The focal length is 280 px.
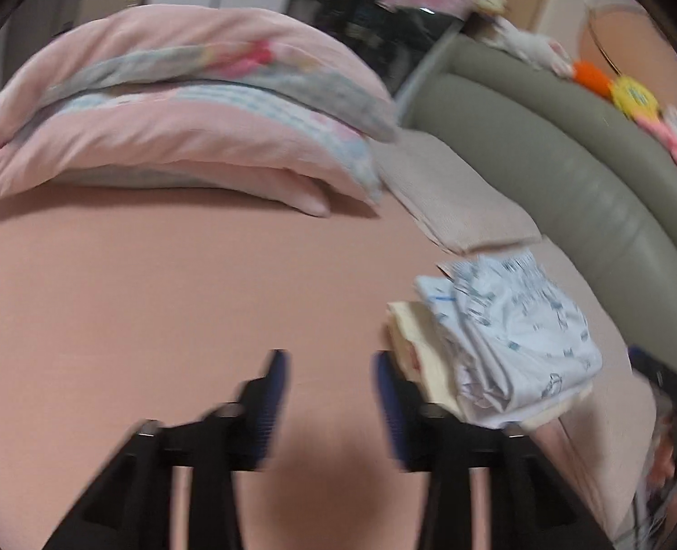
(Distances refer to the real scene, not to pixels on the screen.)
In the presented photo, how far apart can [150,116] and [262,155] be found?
202 mm

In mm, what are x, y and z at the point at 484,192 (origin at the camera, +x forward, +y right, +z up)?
(772, 464, 261)

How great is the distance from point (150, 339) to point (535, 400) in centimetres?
41.9

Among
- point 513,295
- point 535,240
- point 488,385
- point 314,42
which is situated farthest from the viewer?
point 535,240

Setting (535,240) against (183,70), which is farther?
(535,240)

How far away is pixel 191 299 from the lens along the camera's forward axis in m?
0.324

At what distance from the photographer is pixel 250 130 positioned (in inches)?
14.60

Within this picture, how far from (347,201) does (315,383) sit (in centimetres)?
40.4

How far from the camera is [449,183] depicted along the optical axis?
0.764 meters

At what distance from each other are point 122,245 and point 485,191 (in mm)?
955

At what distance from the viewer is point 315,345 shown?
33.7cm

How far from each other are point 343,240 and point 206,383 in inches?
12.84

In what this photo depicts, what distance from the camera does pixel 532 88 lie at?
0.656 m

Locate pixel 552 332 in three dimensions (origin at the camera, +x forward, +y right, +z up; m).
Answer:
(0.247, 0.248, -0.065)

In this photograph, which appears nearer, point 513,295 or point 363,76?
point 513,295

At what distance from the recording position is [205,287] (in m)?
0.343

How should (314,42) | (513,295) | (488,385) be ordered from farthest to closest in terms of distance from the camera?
(314,42)
(513,295)
(488,385)

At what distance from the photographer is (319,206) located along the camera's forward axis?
0.516 meters

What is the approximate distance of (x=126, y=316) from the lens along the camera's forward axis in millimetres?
274

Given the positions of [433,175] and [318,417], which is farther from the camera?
[433,175]

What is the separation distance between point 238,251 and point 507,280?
372mm

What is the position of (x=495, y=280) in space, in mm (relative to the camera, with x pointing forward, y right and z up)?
(279, 178, -6)

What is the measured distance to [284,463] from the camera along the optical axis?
23.0 cm
